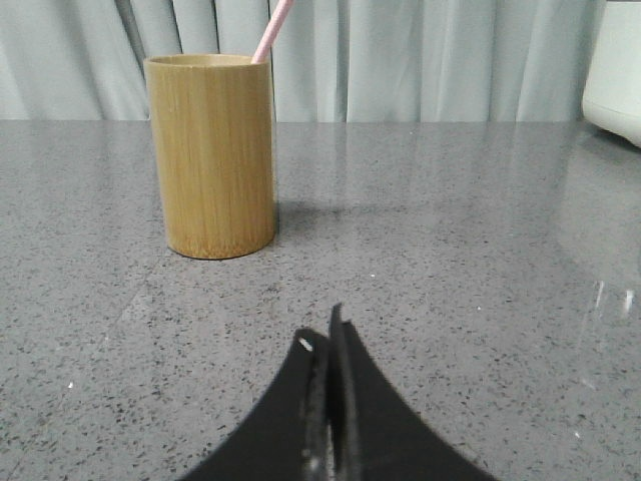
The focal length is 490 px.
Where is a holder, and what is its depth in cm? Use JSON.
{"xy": [212, 156], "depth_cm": 31.6}
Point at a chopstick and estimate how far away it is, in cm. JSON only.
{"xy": [271, 30], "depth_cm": 32.4}
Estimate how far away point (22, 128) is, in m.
0.716
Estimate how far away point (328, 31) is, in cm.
70.5
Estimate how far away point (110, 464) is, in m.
0.194
